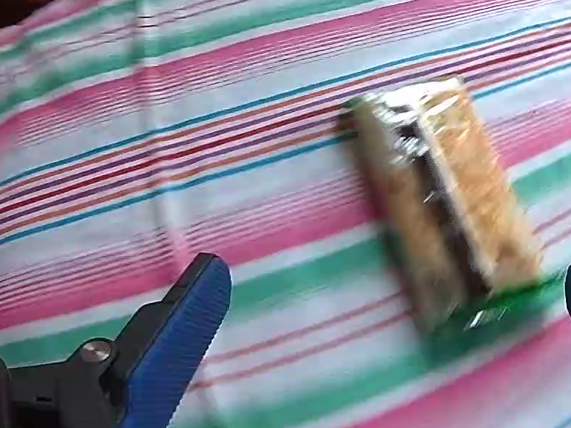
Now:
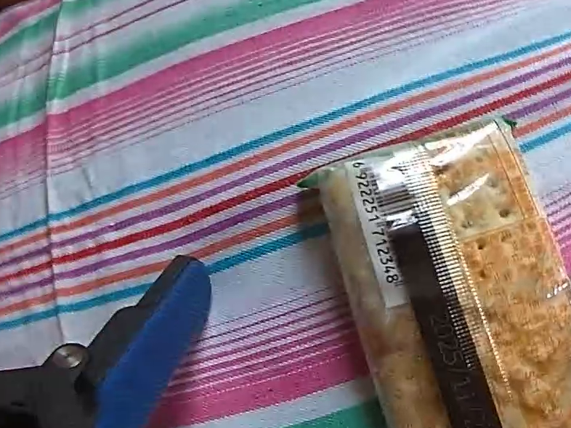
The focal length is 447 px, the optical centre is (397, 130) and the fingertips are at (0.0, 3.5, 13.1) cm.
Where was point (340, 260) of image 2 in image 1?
[369, 142]
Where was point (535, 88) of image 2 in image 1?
[475, 66]
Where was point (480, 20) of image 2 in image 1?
[443, 26]
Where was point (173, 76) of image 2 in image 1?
[245, 47]
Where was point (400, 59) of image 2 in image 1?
[393, 46]
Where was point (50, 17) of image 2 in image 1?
[128, 1]
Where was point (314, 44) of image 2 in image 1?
[339, 35]
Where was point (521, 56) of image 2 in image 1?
[467, 48]
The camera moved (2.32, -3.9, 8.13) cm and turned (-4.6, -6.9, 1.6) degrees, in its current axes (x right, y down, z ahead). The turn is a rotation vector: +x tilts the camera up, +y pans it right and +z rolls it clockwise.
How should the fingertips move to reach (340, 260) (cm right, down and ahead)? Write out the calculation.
Same point in image 1: (369, 142)
Lens distortion: small
Corrected for the turn = (369, 142) rotated by (4.6, 6.9, -1.6) degrees = (423, 106)
Disparity in y = 106 − 260 = -154 px
Pixels from centre = 106 − 130 = -24 px
Depth = (focal length × move down − pixels from centre × move ahead) / disparity = (447 × (-3.9) − (-24) × 8.13) / (-154) = (-1743.3 − (-195.12)) / (-154) = -1548.18 / (-154) = 10.1 cm
Right of the camera = (x − centre x) × depth / focal length = (340 − 397) × 10.1 / 447 = -1.3 cm
Down from the camera = (y − centre y) × depth / focal length = (260 − 130) × 10.1 / 447 = 2.9 cm
Offset = (right, down, depth) − fingertips = (-1.3, 2.9, 10.1) − (0.0, 3.5, 13.1) = (-1.3, -0.6, -3.0) cm
Between the fingers? maybe
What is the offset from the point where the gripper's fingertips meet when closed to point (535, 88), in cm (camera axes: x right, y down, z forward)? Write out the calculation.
Same point in image 1: (475, 66)
Lens distortion: small
Corrected for the turn = (475, 66) rotated by (4.6, 6.9, -1.6) degrees = (531, 23)
Disparity in y = 23 − 88 = -65 px
Pixels from centre = 23 − 130 = -107 px
Depth = (focal length × move down − pixels from centre × move ahead) / disparity = (447 × (-3.9) − (-107) × 8.13) / (-65) = (-1743.3 − (-869.91)) / (-65) = -873.39 / (-65) = 13.4 cm
Right of the camera ≈ 4.3 cm
Down from the camera ≈ -1.3 cm
Offset = (right, down, depth) − fingertips = (4.3, -1.3, 13.4) − (0.0, 3.5, 13.1) = (4.3, -4.8, 0.3) cm
Between the fingers? no
